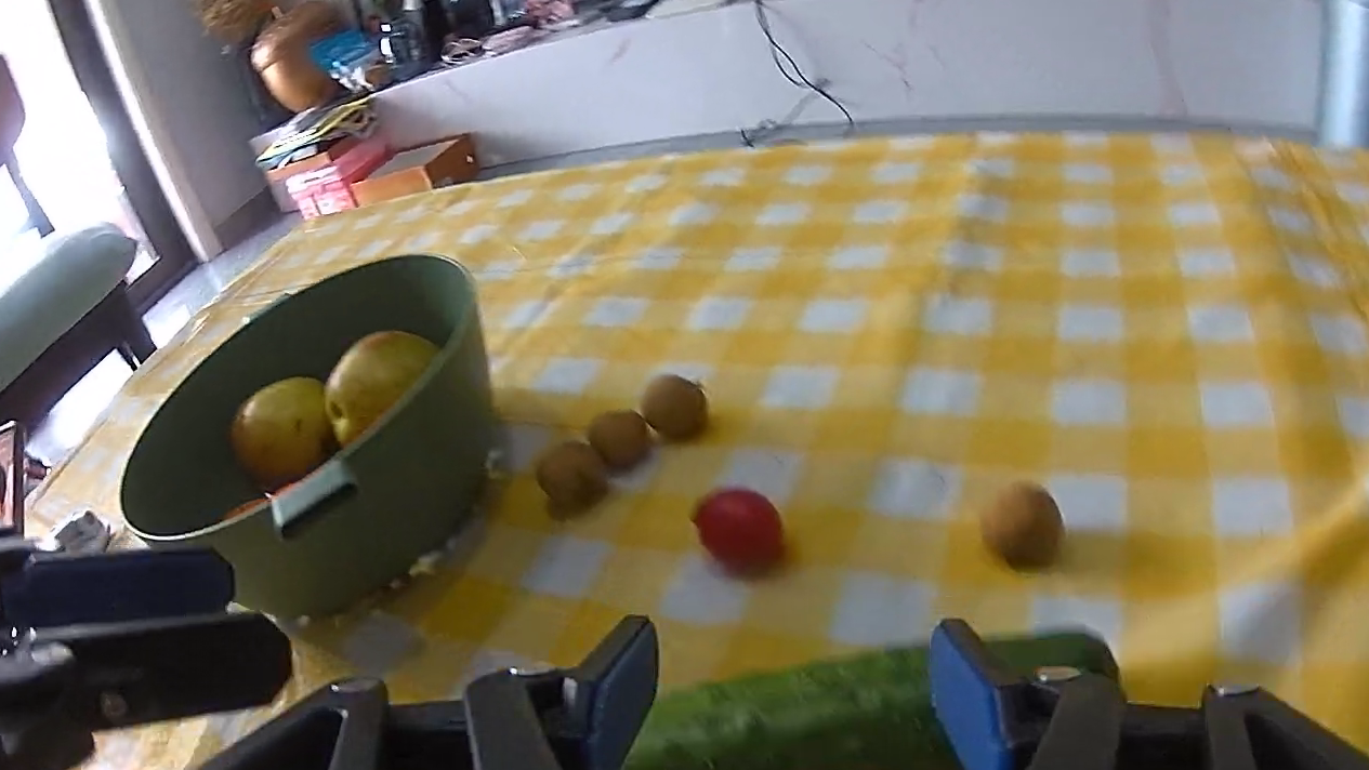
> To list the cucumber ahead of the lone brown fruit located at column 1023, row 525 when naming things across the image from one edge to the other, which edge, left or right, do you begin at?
left
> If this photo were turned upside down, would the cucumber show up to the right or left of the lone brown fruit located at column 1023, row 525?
right
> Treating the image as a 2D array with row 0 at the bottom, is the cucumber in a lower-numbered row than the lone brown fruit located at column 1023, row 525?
yes
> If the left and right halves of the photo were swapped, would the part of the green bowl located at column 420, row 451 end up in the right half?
yes
